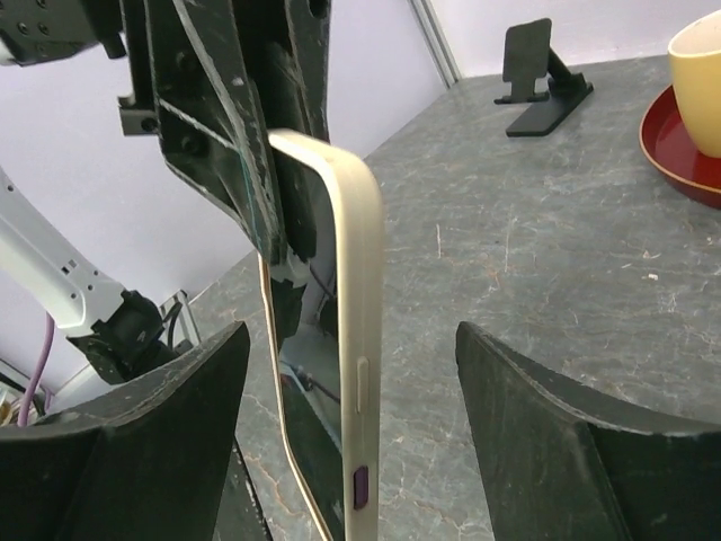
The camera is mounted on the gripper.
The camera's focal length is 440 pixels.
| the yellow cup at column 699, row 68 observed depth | 0.339 m. |
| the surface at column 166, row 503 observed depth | 0.085 m. |
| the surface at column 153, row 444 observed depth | 0.080 m. |
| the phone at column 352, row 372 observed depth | 0.108 m. |
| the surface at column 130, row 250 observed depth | 0.786 m. |
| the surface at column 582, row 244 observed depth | 0.400 m. |
